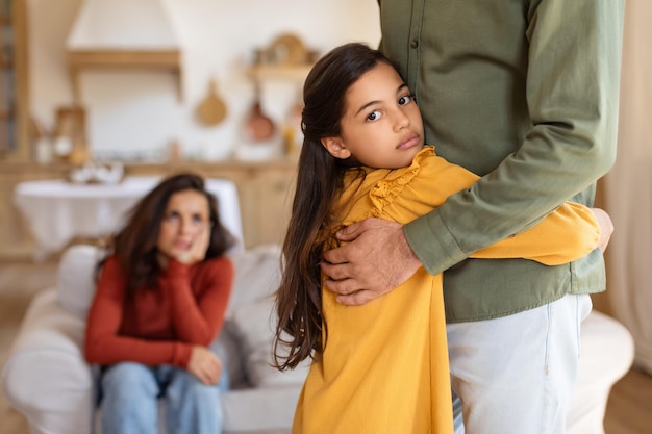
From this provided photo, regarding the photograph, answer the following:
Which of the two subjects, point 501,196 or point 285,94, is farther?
point 285,94

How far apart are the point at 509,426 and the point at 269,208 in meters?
5.12

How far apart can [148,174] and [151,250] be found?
3.67 meters

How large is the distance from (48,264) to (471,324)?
5599mm

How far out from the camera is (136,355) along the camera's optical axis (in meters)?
2.19

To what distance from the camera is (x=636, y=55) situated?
11.2 ft

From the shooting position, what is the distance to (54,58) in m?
6.44

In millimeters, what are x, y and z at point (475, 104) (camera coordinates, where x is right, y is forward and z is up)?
(223, 1097, 168)

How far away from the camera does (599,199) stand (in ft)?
11.7

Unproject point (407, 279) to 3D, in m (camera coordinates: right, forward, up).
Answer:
(0.12, 1.11, -0.09)

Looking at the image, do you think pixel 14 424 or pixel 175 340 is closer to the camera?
pixel 175 340

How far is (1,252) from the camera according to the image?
20.1ft

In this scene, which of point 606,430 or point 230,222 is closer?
point 606,430

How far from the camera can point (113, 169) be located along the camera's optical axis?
15.9 feet

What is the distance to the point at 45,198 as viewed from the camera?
14.4 feet

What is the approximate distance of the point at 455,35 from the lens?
3.60 feet

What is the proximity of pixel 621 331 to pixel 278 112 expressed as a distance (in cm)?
479

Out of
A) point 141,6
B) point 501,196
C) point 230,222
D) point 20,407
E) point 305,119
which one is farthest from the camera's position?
point 141,6

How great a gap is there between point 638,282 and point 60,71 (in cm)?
506

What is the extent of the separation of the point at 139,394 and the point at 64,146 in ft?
14.7

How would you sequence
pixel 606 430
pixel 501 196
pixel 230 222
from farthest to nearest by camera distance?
1. pixel 230 222
2. pixel 606 430
3. pixel 501 196

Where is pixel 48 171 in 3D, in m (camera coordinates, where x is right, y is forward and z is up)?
(-2.24, 5.94, 0.37)

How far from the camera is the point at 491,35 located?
1.06 meters
